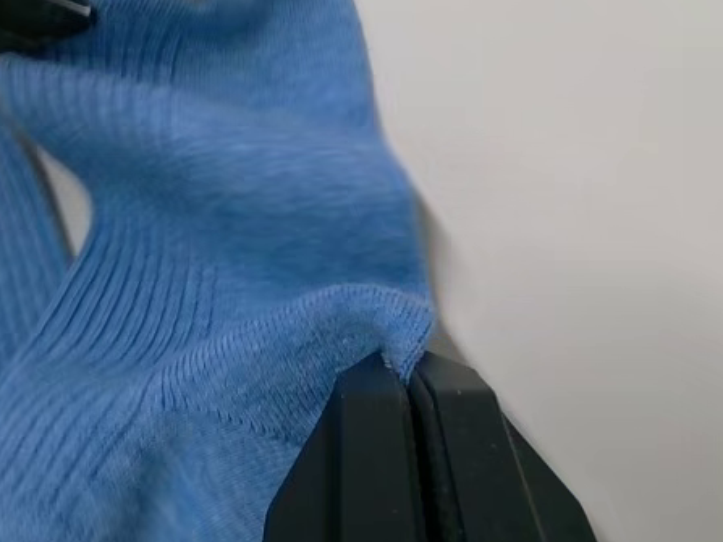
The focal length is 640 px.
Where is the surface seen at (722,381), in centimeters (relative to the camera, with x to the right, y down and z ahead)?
(6.6, 2.0, 11.4)

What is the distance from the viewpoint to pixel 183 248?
0.122 meters

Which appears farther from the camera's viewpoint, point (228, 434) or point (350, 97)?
point (350, 97)

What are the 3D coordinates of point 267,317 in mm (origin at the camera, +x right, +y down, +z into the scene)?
(-15, 8, 103)

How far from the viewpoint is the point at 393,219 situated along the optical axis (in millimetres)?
112

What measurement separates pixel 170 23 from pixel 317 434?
0.099 metres

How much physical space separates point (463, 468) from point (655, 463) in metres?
0.063

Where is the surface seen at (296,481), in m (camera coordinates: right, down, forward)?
(-0.007, 0.022, 0.066)

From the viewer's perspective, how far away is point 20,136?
0.464 feet

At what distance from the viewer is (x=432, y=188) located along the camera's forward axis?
5.17 inches

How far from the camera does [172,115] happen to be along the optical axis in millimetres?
121

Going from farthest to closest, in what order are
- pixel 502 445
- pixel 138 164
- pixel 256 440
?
pixel 138 164
pixel 256 440
pixel 502 445

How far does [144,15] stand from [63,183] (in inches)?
1.57

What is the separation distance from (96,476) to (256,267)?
0.044 meters

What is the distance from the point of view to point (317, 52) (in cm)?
13.6

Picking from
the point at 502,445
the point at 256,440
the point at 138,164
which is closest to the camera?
the point at 502,445

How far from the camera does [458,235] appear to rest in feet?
0.416

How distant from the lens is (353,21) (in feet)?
0.456

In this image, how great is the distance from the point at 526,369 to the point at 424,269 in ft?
0.087

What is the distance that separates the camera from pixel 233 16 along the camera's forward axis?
13.6cm

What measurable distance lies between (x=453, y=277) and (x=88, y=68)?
0.283 ft

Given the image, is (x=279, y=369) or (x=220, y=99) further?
(x=220, y=99)

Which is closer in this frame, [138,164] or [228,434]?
[228,434]
